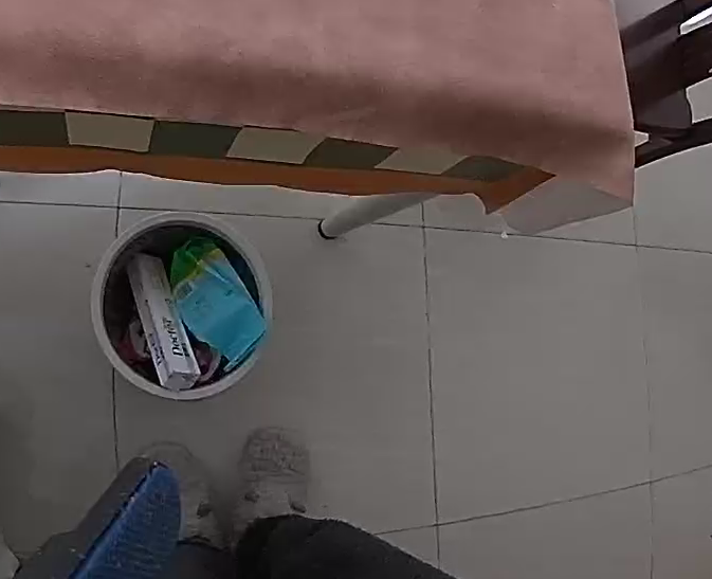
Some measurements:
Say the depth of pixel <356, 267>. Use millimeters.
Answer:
Its depth is about 1223 mm.
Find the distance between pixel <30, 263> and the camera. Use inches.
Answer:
It's roughly 39.7 in from the lens.
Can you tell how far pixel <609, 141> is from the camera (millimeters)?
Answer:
I'd estimate 566 mm.
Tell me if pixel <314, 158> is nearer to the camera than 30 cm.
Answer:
No.
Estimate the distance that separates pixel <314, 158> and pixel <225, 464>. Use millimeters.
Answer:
About 667 mm apart.
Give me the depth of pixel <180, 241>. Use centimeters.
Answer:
89.9 cm from the camera.
